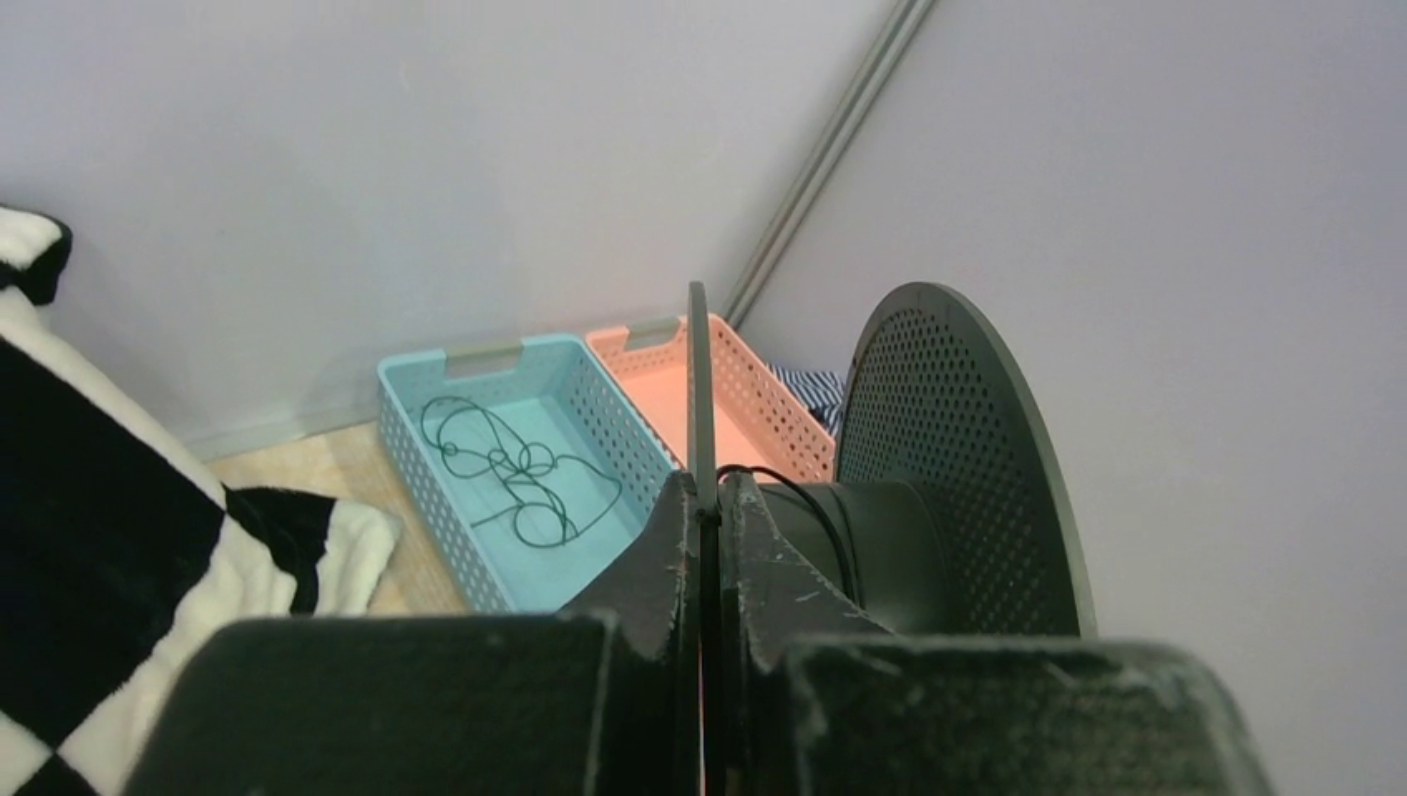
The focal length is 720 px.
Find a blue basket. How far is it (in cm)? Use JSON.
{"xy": [540, 380], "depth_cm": 75.9}
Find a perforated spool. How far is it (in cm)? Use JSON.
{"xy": [944, 430], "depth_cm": 17.5}
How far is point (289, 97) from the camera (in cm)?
45.9
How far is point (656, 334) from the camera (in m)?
0.84
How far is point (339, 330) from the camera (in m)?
0.62
